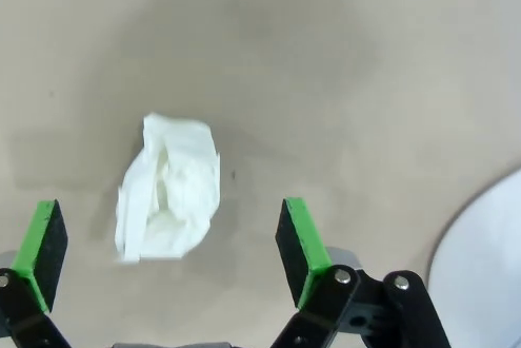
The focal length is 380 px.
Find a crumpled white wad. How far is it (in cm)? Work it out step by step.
Position in the image: (168, 188)
Endpoints: (161, 259), (178, 120)
Apparent size = sqrt((178 - 161)^2 + (259 - 120)^2) = 140 px
True size ≈ 6.0 cm
Depth = focal length * true size / apparent size = 380 * 6.0 / 140 = 16.3 cm
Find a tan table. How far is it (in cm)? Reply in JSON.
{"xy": [363, 14], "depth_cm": 14.8}
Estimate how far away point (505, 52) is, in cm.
15.8
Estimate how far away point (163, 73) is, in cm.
15.4
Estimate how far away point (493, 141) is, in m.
0.18
